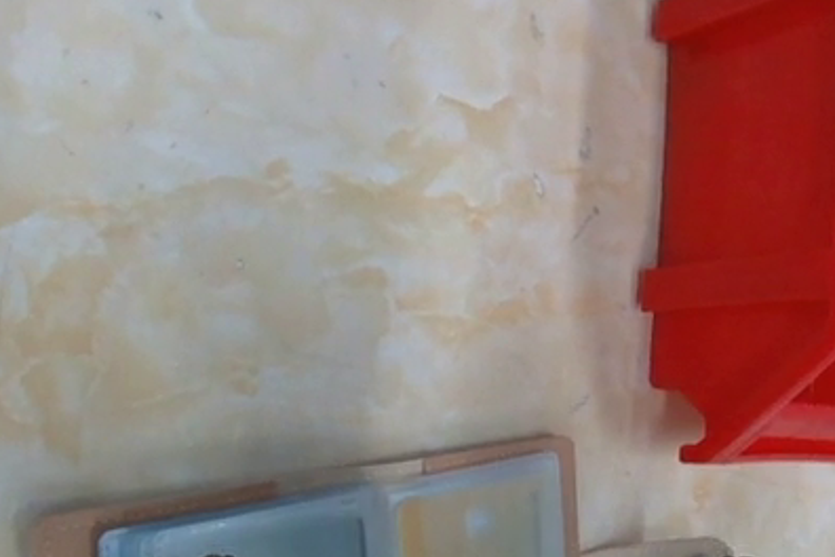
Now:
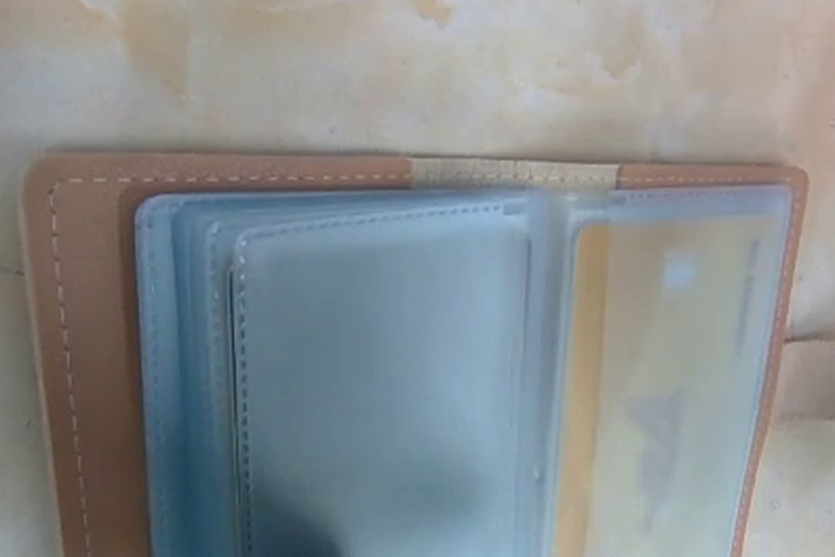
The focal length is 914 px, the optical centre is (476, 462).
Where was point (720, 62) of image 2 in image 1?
[466, 386]
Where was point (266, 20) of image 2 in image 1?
[133, 411]
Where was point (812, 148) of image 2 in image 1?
[563, 428]
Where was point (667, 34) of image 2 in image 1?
[421, 376]
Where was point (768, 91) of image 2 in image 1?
[509, 399]
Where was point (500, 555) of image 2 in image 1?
out of view
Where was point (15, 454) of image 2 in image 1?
out of view
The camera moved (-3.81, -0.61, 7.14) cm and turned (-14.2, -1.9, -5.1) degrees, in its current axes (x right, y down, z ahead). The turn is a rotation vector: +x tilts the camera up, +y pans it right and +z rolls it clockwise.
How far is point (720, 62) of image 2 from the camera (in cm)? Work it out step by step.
Match in image 1: (466, 386)
Lens distortion: small
Corrected for the turn = (466, 386) rotated by (14.2, 1.9, 5.1) degrees = (514, 149)
Parallax in x = 514 - 720 = -206 px
Pixels from centre = 514 - 476 = 38 px
Depth = (focal length × move right - pixels from centre × move ahead) / parallax = (914 × (-3.81) - 38 × 7.14) / (-206) = (-3482.34 - 271.32) / (-206) = -3753.66 / (-206) = 18.2 cm
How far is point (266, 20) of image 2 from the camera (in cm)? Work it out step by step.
Match in image 1: (133, 411)
Lens distortion: small
Corrected for the turn = (133, 411) rotated by (14.2, 1.9, 5.1) degrees = (167, 147)
Parallax in y = 147 - 20 = 127 px
Pixels from centre = 147 - 462 = -315 px
Depth = (focal length × move down - pixels from centre × move ahead) / parallax = (914 × (-0.61) - (-315) × 7.14) / 127 = (-557.54 - (-2249.1)) / 127 = 1691.56 / 127 = 13.3 cm
